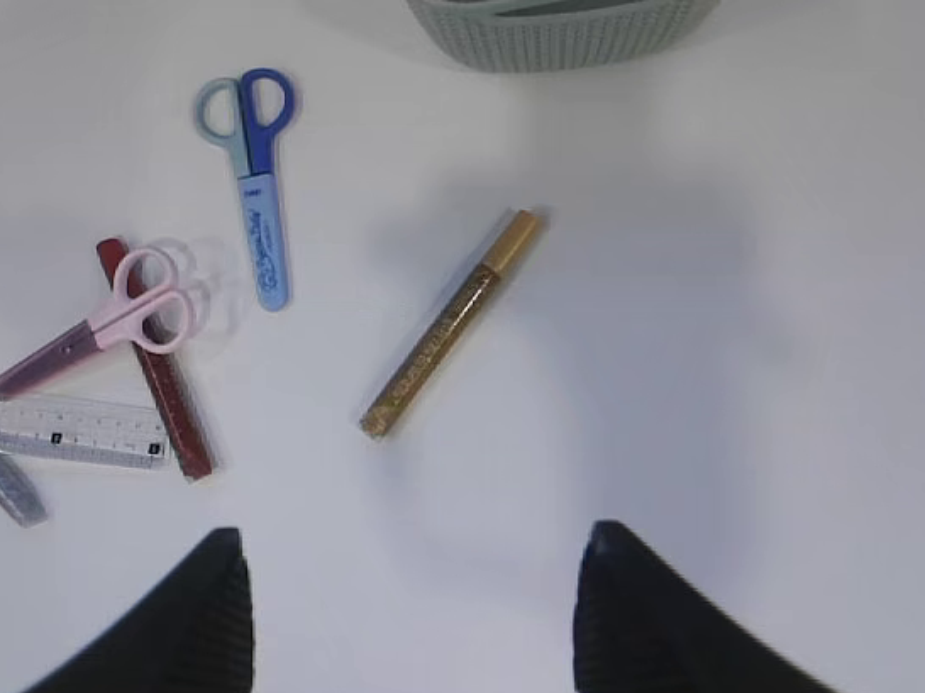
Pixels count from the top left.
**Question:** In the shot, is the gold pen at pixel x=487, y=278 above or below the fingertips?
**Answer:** above

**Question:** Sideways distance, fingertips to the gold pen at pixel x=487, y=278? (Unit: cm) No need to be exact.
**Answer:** 4 cm right

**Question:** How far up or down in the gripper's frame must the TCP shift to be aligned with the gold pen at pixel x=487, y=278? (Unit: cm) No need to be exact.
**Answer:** 5 cm down

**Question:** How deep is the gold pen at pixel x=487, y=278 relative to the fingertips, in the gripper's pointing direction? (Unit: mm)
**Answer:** ~275 mm

